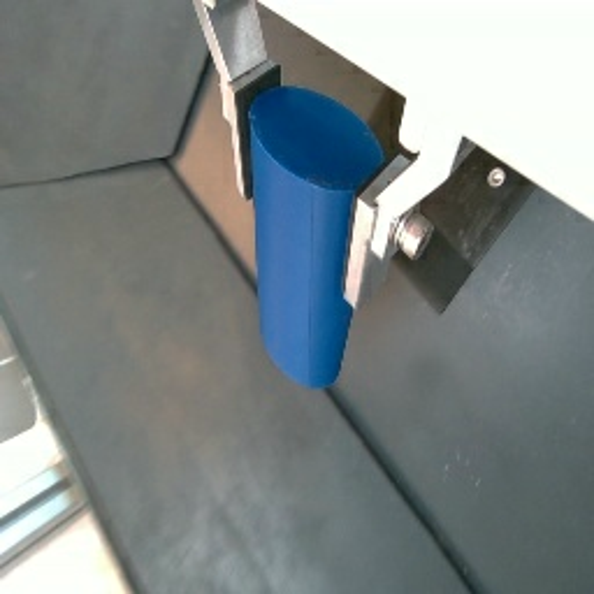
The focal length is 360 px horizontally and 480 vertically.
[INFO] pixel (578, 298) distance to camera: 244 millimetres
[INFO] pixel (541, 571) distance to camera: 277 millimetres
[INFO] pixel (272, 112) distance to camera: 128 millimetres
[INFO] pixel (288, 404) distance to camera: 337 millimetres
